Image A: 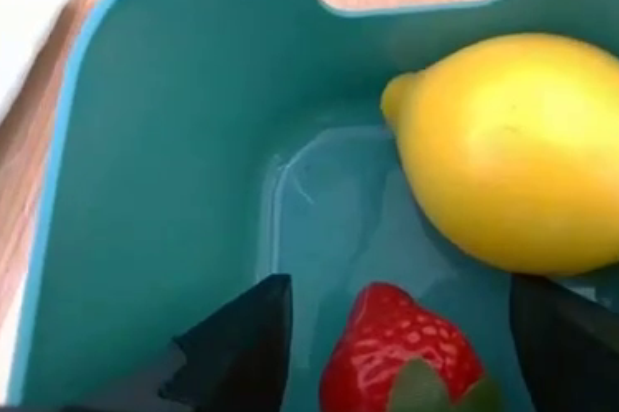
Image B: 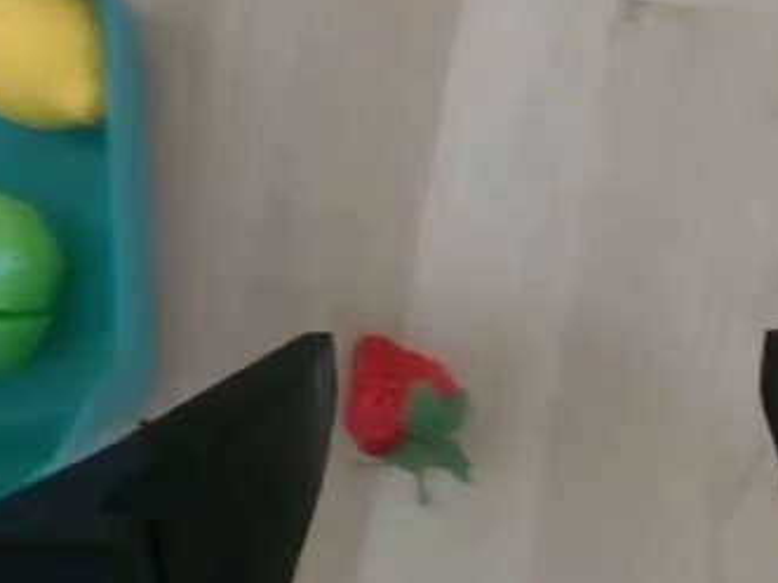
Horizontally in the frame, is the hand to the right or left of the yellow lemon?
Right
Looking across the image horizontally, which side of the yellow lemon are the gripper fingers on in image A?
Left
